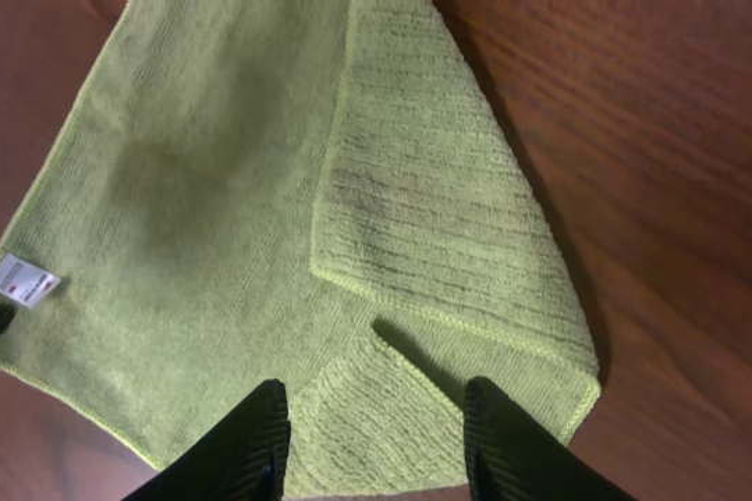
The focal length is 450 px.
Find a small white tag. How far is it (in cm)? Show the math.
Pixel: (20, 280)
Opposite edges: (14, 300), (31, 265)
Apparent size = √((31 - 14)² + (300 - 265)²) = 39 px
Actual size ≈ 2.3 cm
Distance from the camera = focal length × actual size / apparent size = 450 × 2.3 / 39 = 26.5 cm
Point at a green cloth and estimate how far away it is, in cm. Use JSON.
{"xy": [280, 217], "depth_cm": 22.7}
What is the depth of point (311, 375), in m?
0.222
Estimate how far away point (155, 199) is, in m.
0.244
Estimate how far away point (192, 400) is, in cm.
23.6
